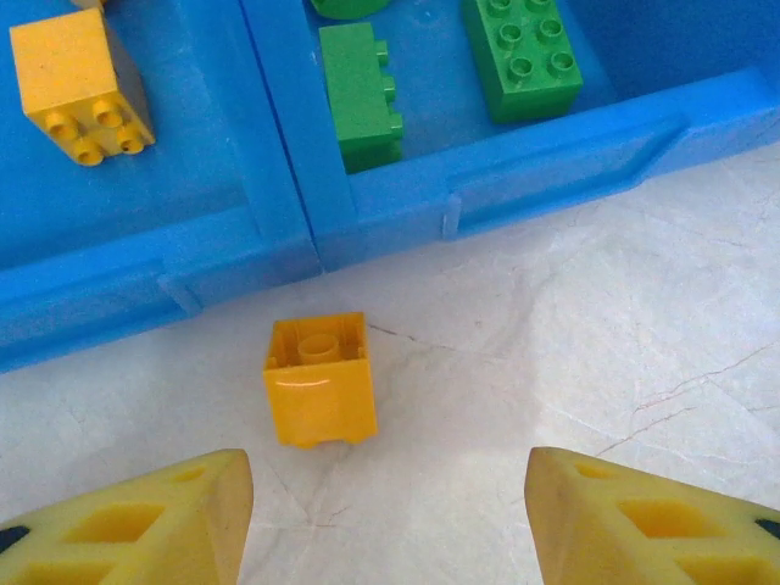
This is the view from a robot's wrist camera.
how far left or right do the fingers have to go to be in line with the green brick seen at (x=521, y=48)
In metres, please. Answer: Right 0.054 metres.
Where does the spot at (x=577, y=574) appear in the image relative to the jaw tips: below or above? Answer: Below.
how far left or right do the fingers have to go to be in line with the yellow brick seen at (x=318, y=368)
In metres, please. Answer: Left 0.020 metres.
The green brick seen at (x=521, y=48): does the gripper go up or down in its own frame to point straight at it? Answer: Up.
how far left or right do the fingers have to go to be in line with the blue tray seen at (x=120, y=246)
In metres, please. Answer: Left 0.069 metres.
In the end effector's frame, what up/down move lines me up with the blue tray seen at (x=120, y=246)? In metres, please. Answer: Up 0.029 metres.
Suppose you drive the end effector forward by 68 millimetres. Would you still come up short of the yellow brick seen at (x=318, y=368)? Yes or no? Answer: No.
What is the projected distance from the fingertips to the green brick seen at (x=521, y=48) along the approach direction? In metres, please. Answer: ~0.141 metres.
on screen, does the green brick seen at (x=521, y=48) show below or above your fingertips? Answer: Above.
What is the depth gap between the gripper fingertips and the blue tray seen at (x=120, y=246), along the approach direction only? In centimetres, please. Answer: ~4.8 centimetres.
